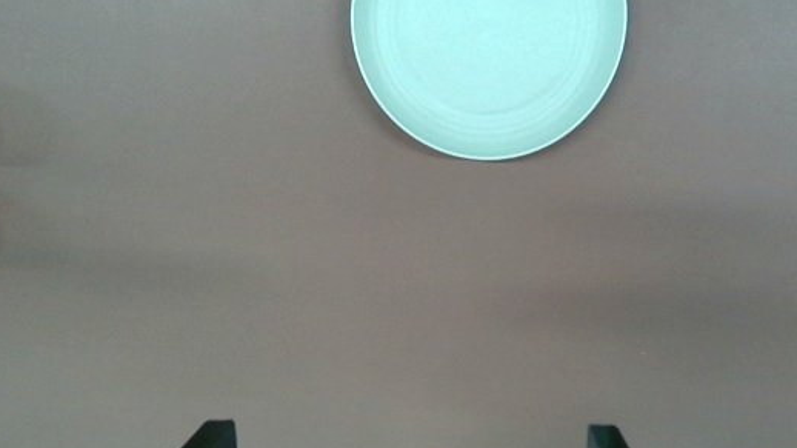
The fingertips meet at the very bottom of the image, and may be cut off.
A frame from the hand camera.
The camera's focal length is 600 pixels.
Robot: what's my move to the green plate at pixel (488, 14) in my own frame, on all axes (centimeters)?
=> 4.1 to the right, 19.3 up, 36.2 forward
